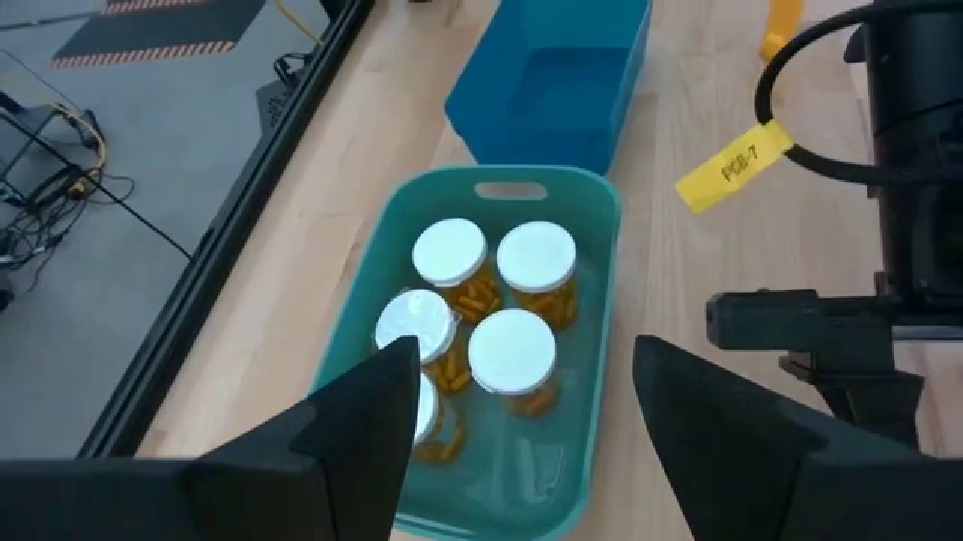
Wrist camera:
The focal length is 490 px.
(1) Straight-line distance, gripper fingertips to the yellow medicine bottle near x=449, y=254 in centimeters? No need to be exact.
Solution: 18 centimeters
(2) The white cap near x=513, y=338 within 20 centimeters of the fingers' ends?
Solution: yes
